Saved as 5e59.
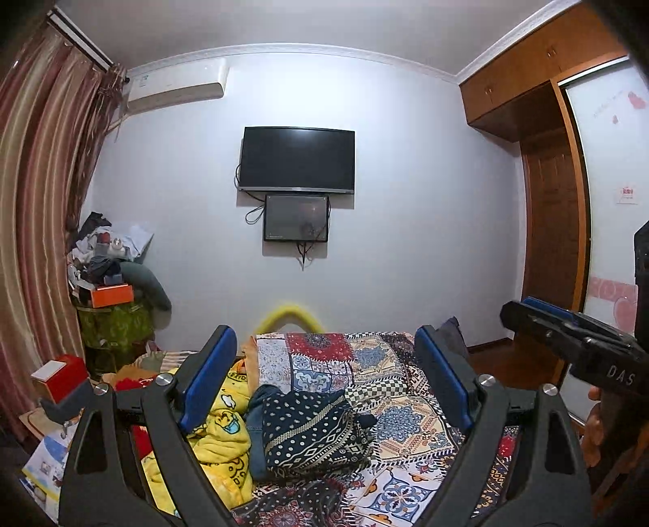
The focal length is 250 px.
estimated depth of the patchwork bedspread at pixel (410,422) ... 47.8 centimetres
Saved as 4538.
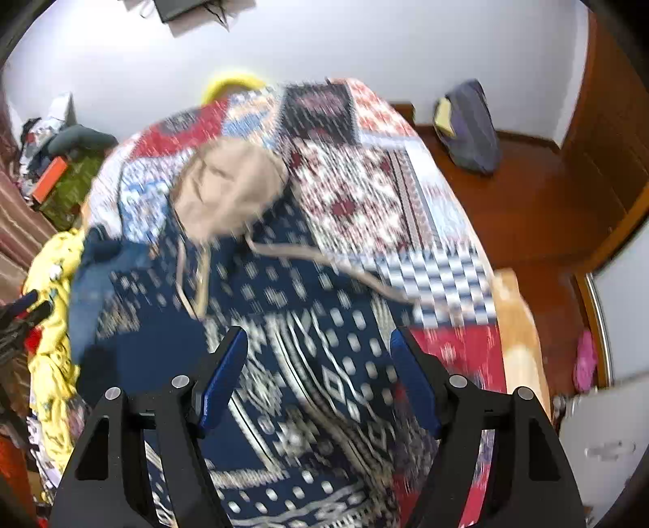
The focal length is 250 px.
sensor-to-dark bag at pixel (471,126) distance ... 86.4 centimetres
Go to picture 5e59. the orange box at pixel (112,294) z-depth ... 95.0 centimetres
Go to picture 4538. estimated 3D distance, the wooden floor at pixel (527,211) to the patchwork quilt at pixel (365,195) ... 104.5 centimetres
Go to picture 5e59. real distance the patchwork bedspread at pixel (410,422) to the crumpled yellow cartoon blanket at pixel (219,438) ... 42.8 centimetres
